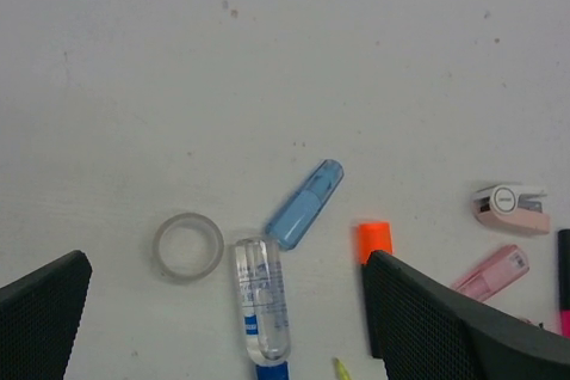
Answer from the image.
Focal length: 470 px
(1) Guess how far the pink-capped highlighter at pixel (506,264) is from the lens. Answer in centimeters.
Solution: Roughly 38.8 cm
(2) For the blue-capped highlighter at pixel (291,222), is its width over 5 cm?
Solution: No
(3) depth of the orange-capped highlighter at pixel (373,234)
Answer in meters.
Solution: Roughly 0.367 m
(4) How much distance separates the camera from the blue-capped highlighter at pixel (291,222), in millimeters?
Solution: Roughly 356 mm
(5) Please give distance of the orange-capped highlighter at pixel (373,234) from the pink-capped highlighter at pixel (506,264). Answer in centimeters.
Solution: Roughly 12.2 cm
